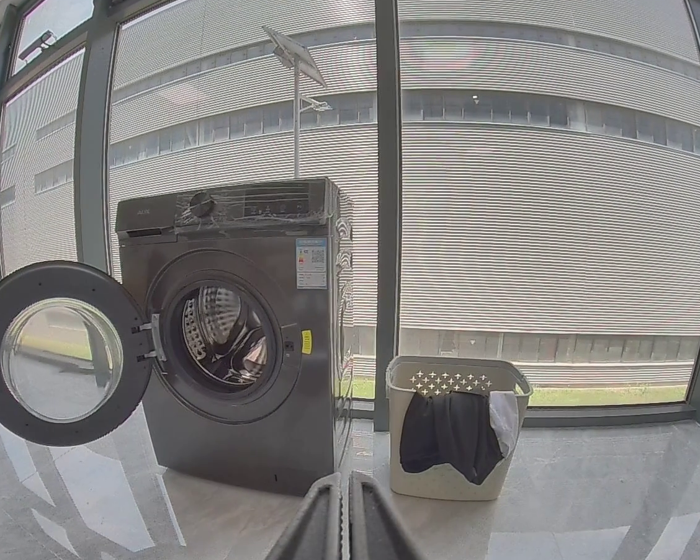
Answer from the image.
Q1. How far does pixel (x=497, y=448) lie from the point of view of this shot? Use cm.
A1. 65.1

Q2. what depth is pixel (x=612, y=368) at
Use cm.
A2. 107.6

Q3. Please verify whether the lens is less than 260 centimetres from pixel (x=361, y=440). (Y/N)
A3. Y.

